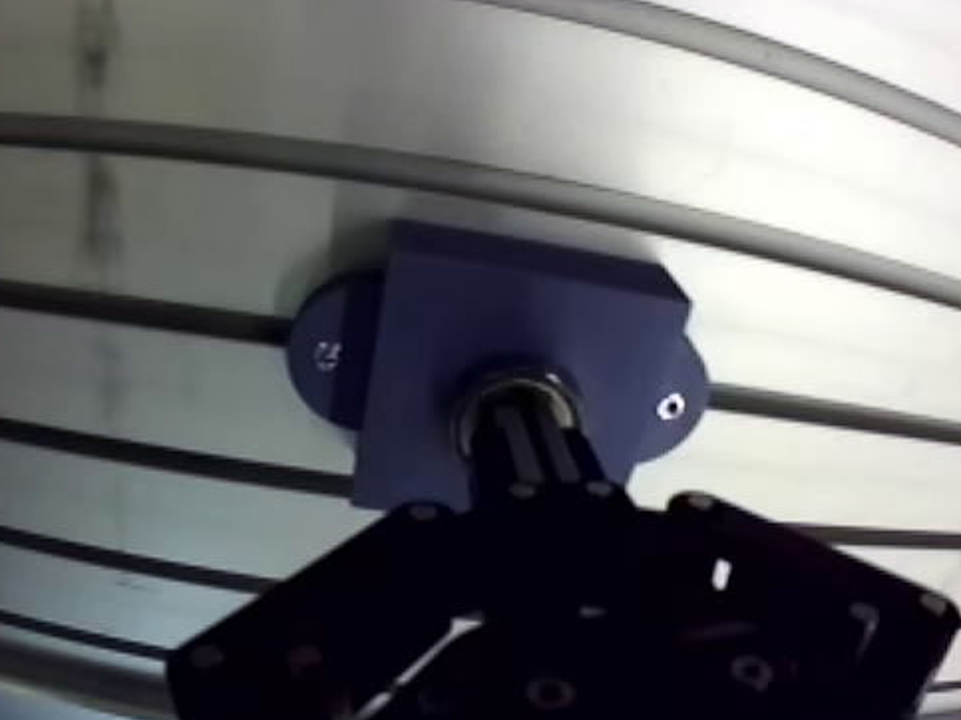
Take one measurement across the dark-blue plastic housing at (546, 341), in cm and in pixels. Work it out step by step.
Real size: about 10.5 cm
Opposite edges: (295, 389), (688, 315)
Size in the image = sqrt((688 - 295)^2 + (389 - 315)^2) = 400 px
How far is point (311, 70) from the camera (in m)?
0.175
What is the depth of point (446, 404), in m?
0.191
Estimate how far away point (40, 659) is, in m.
0.287
